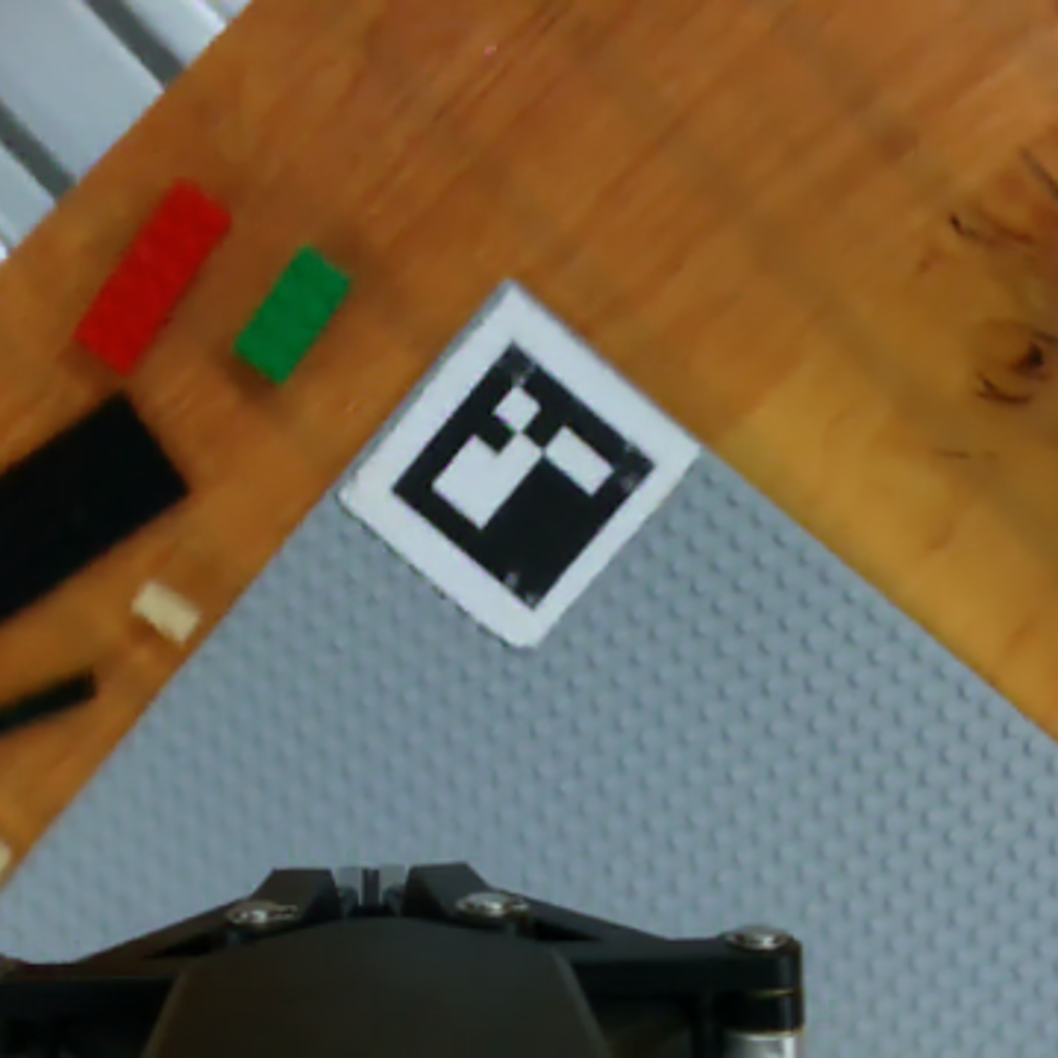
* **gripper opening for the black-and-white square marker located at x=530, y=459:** 2.6 inches
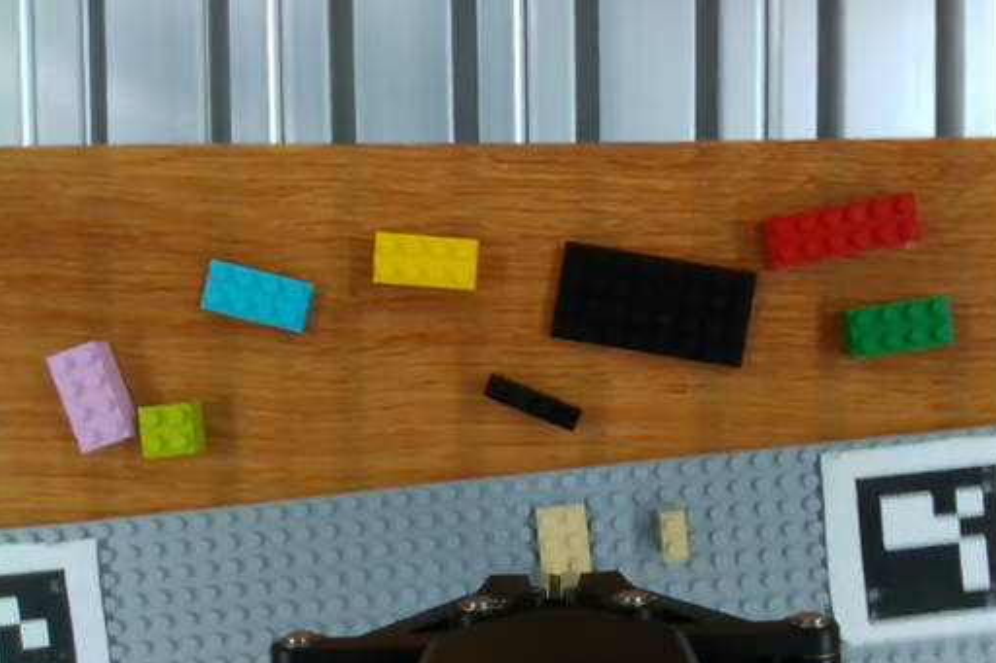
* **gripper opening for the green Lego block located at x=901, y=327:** 0.6 inches
